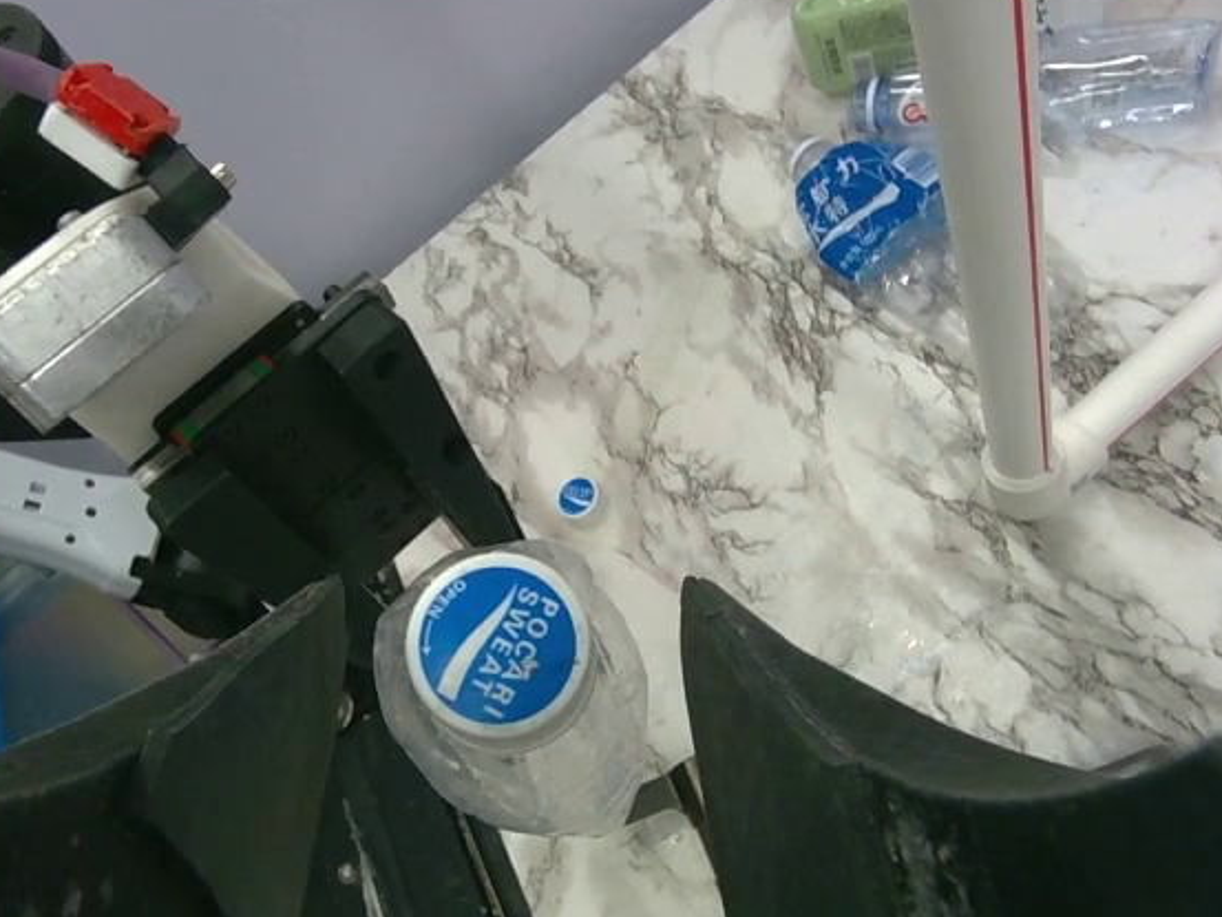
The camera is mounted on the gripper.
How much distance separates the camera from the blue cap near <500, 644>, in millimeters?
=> The camera is 132 mm from the blue cap near <500, 644>.
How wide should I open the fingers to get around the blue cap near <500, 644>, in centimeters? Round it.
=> Maybe 3 cm.
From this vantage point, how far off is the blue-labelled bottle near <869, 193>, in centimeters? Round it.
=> About 49 cm from the camera.
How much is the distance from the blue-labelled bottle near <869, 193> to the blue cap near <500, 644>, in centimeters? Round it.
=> About 45 cm, straight-line.
